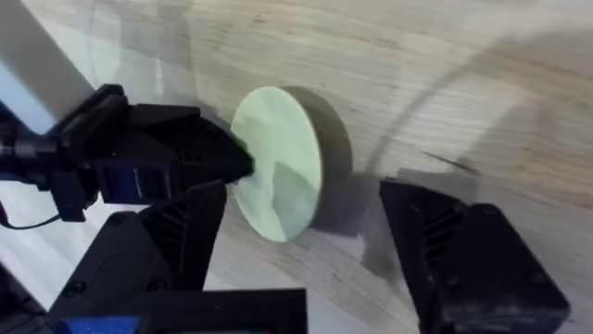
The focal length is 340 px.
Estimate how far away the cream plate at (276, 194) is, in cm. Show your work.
True span ≈ 11.4 cm
Edge pixels: (274, 88), (281, 241)
Apparent span = √((281 - 274)² + (241 - 88)²) = 153 px
Depth = focal length × true span / apparent span = 340 × 11.4 / 153 = 25.3 cm
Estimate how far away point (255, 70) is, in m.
0.275
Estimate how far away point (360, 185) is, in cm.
24.1
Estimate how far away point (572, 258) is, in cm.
18.3
